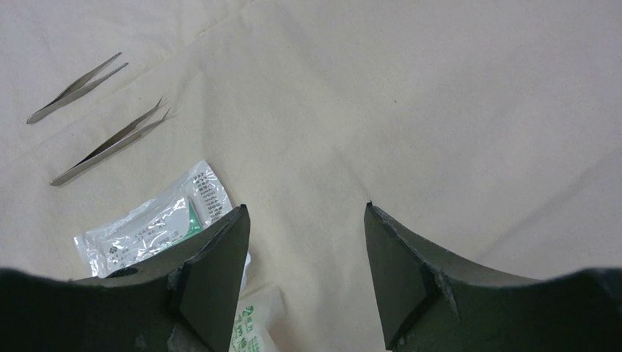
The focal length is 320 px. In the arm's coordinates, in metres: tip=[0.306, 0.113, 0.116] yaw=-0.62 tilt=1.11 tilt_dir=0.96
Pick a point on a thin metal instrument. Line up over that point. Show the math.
Thin metal instrument: pixel (74, 91)
Going straight down, the gripper lands at: (311, 226)
Error right in the image ≈ -0.215 m
Error up in the image ≈ 0.123 m
Image right, in the arm's axes = (cos(yaw), sin(yaw)) = (cos(-0.62), sin(-0.62)) = (0.814, -0.581)
Image up, in the arm's axes = (-sin(yaw), cos(yaw)) = (0.581, 0.814)
Move = error right × image right + error up × image up = -0.215 × (0.814, -0.581) + 0.123 × (0.581, 0.814) = (-0.104, 0.225) m
Goal = tip + move = (0.306, 0.113) + (-0.104, 0.225) = (0.202, 0.338) m
Length of the move = √((-0.104)² + 0.225²) = 0.248 m
Already lined up (within 0.02 m)? 0.248 ≥ 0.02, so no
